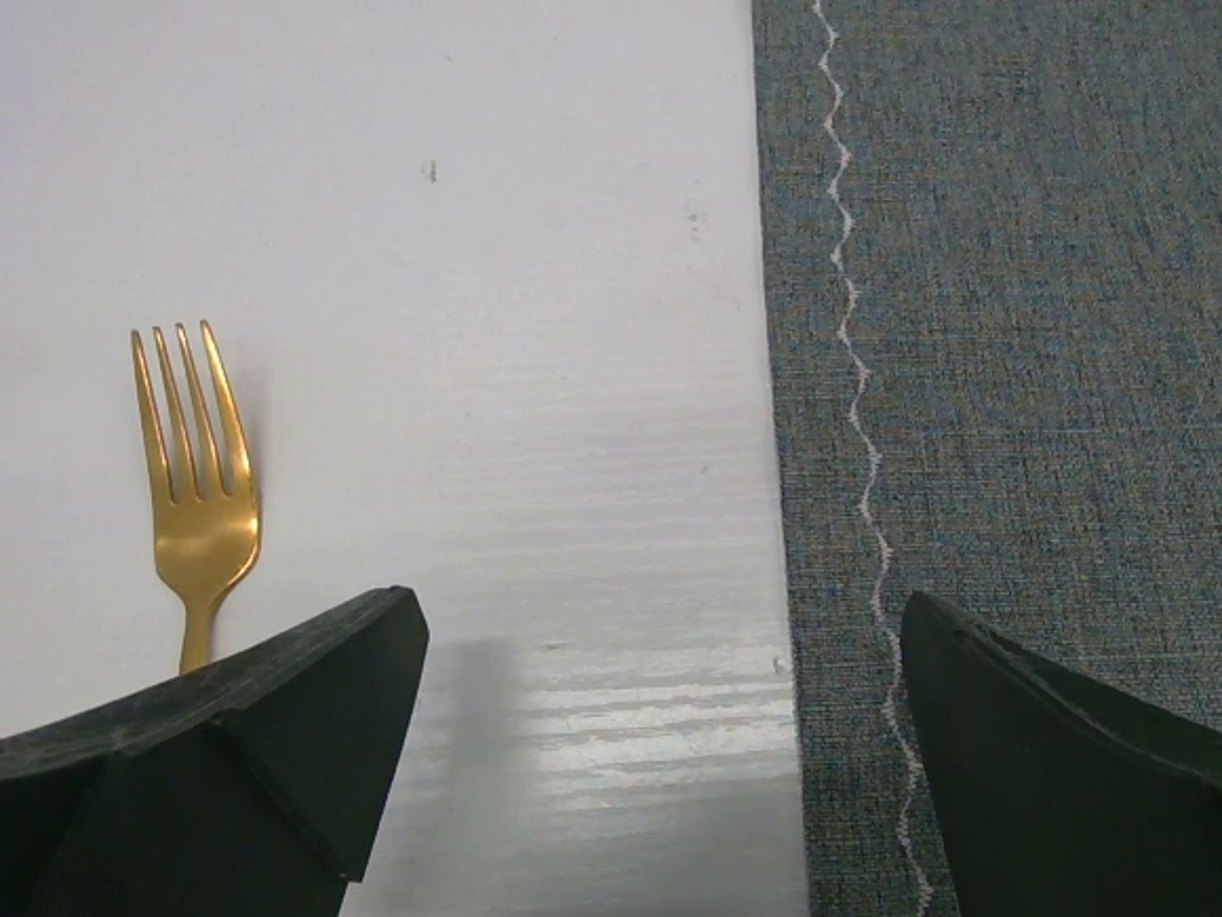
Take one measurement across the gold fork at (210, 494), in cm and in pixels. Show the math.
Physical size ≈ 2.5 cm
Edge pixels: (153, 501), (255, 490)
Size in pixels = √((255 - 153)² + (501 - 490)²) = 103 px
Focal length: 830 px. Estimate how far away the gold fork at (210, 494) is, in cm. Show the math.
Depth = focal length · physical size / size in pixels = 830 · 2.5 / 103 = 20.1 cm
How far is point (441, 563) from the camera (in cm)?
19.5
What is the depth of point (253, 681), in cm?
9.7
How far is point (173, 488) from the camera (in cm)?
19.8
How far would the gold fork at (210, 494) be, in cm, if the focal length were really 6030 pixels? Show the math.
Depth = focal length · physical size / size in pixels = 6030 · 2.5 / 103 = 146.4 cm
